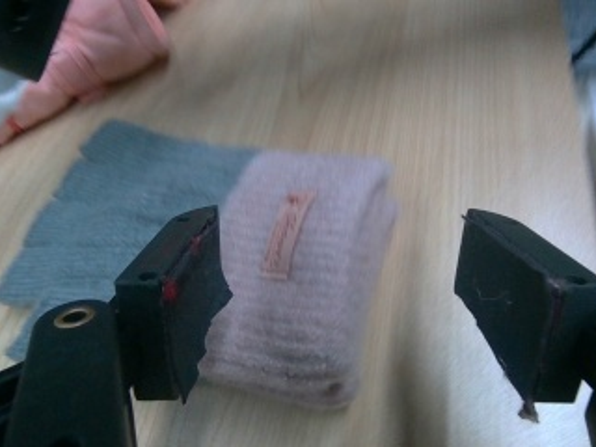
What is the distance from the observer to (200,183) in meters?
0.18

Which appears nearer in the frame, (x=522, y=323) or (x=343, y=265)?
(x=522, y=323)

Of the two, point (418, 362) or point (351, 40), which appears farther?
point (351, 40)

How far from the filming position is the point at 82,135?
0.772 ft

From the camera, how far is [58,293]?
0.542ft

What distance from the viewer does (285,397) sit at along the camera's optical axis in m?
0.13

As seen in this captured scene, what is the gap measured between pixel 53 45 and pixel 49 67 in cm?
10.5

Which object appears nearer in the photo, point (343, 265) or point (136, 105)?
point (343, 265)

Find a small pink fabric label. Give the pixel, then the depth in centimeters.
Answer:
(289, 235), 13.1 centimeters

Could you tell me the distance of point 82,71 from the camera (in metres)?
0.23

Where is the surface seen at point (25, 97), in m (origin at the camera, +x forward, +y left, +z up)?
(0.229, 0.154, 0.071)

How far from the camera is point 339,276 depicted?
0.12 m

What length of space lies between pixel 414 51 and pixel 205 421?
0.658 feet

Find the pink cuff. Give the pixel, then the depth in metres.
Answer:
(304, 289), 0.116 metres

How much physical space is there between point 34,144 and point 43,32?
0.13 meters

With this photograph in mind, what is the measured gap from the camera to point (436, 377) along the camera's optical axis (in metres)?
0.13

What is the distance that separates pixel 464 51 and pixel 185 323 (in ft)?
0.66

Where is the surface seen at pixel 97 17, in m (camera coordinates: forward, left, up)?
(0.222, 0.110, 0.113)

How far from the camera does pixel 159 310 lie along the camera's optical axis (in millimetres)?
68
